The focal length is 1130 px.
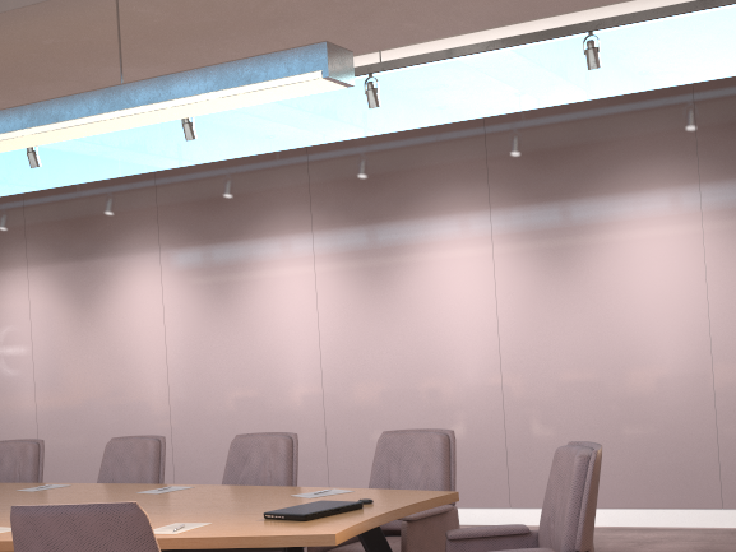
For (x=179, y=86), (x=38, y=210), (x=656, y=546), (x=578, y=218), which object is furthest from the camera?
(x=38, y=210)

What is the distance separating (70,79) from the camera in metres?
6.91

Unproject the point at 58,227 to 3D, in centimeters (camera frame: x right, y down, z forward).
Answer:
(-282, -44, 1049)

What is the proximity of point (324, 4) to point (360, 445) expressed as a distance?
4.17 m

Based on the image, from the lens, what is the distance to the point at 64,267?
34.3ft

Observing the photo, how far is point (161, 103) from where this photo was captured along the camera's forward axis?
15.4ft

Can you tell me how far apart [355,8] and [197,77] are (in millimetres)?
1461

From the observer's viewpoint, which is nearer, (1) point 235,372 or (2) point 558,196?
(2) point 558,196

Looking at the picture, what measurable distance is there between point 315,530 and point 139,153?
713cm

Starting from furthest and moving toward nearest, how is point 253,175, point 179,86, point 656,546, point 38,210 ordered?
point 38,210
point 253,175
point 656,546
point 179,86

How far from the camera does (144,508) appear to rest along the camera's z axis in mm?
4877

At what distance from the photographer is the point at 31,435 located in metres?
10.6

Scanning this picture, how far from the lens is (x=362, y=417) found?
8.89 m

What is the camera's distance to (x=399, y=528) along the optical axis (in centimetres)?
551

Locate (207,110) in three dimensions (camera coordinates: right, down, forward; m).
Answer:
(-0.66, -0.68, 4.75)

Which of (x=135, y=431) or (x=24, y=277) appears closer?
(x=135, y=431)

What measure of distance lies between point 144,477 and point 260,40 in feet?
8.32

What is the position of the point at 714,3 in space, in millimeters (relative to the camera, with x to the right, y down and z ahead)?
(1960, -1541, 6382)

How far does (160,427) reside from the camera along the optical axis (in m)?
9.88

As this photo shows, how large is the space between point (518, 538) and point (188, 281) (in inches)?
229

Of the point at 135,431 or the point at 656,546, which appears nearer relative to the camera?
the point at 656,546

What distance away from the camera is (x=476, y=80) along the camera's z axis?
8854mm

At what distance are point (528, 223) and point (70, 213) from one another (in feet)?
14.5
